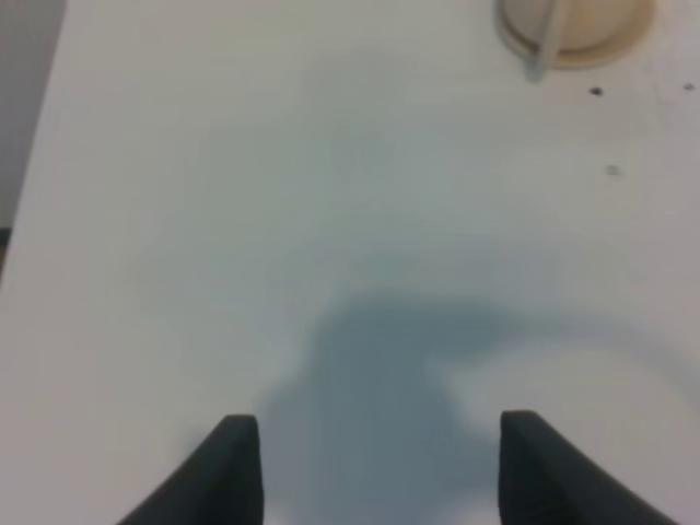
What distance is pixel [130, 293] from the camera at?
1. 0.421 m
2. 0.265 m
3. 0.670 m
1. 0.421 m
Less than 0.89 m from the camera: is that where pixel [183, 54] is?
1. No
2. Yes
2. Yes
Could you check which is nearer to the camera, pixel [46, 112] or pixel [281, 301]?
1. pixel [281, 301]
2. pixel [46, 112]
1. pixel [281, 301]
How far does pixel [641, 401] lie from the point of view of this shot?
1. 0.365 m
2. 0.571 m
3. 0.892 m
1. 0.365 m
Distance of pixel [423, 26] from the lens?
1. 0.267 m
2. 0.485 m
2. 0.485 m
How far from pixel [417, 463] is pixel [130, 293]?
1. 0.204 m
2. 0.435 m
1. 0.204 m
